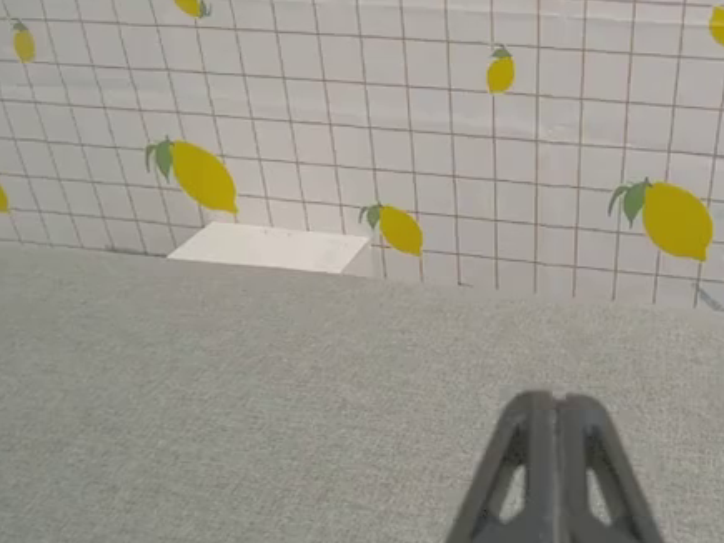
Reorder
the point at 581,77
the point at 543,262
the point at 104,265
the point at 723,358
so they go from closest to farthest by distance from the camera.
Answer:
the point at 723,358
the point at 104,265
the point at 581,77
the point at 543,262

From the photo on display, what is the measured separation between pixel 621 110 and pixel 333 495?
2.175 ft

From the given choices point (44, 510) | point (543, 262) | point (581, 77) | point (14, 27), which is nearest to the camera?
point (44, 510)

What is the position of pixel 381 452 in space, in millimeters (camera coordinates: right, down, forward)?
(9, 73, 333)

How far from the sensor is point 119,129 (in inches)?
43.90

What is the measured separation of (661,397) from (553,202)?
60.3 cm

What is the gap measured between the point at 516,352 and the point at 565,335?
0.031 meters

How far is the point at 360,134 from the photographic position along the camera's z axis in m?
0.987

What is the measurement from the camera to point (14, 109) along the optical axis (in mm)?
1163

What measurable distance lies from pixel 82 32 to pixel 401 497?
0.905 m

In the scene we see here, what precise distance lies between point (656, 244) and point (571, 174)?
0.127m

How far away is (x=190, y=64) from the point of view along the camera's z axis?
1.032 meters

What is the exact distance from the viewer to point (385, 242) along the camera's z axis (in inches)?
41.07

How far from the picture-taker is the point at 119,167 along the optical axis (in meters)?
1.145

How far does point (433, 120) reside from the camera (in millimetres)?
943

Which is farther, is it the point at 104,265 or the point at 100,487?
the point at 104,265

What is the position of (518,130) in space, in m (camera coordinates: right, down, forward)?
(0.175, -0.155, 0.909)

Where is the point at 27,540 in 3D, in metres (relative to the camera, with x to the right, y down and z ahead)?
(-0.117, 0.097, 0.313)

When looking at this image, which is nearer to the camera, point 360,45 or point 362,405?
point 362,405

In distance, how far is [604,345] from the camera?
393 millimetres

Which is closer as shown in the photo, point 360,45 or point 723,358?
point 723,358

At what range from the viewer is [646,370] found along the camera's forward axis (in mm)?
369

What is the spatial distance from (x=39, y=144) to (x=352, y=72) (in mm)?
461
